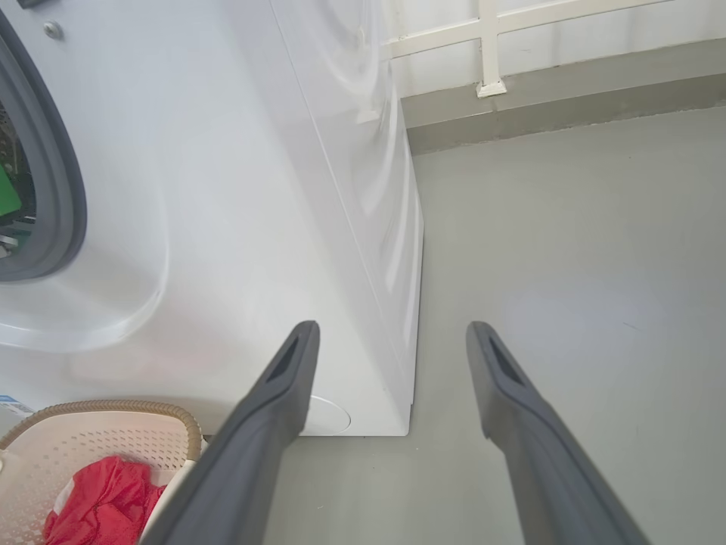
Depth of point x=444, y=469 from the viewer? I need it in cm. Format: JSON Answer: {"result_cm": 37.5}
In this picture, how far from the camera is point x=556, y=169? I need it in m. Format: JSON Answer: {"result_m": 0.678}
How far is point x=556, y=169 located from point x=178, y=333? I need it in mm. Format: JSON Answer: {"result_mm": 677}
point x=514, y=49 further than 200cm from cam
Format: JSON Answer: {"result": false}
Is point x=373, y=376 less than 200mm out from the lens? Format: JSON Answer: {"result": false}
